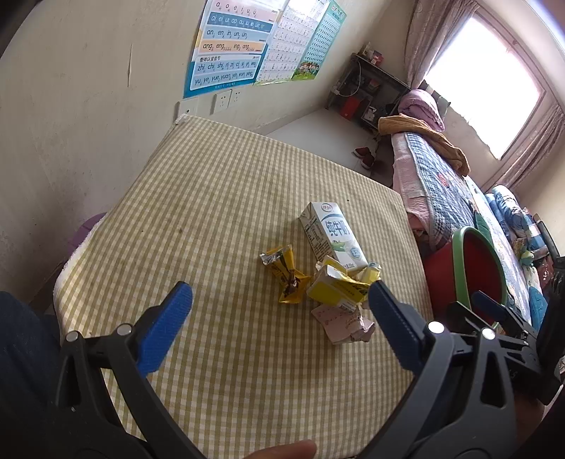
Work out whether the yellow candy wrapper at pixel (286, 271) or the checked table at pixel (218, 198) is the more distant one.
the checked table
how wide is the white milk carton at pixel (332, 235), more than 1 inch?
yes
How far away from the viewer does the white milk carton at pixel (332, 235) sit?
approx. 27.8 centimetres
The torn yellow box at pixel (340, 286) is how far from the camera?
approx. 21.8 centimetres
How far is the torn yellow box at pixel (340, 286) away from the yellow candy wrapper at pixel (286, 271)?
approx. 6.1 centimetres
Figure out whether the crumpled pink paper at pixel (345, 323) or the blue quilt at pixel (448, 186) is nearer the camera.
the crumpled pink paper
